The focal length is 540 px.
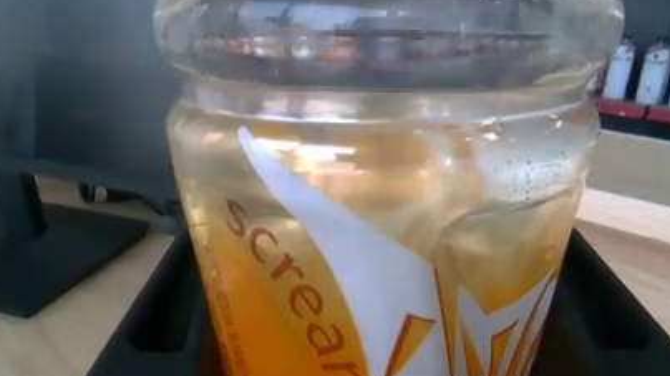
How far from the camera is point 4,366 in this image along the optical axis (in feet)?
1.225

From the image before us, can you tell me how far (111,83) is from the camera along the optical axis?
344mm

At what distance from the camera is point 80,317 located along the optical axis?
1.418 feet

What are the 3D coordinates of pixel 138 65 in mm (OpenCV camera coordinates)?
(-121, -75, 337)

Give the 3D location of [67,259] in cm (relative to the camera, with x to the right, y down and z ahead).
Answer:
(-24.5, 6.6, 49.2)

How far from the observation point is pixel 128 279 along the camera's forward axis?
19.27 inches

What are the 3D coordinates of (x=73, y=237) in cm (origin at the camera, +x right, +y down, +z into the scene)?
(-25.5, 4.9, 52.6)

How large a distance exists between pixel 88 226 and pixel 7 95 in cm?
20.7

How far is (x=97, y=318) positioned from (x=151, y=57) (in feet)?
0.738

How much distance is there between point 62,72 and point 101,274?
21.2 centimetres

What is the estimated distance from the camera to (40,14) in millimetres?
354

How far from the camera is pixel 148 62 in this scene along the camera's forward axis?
33.5 cm

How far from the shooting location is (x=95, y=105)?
0.351 metres

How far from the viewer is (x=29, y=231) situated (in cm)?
52.1

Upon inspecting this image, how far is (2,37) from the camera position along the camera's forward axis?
367 mm
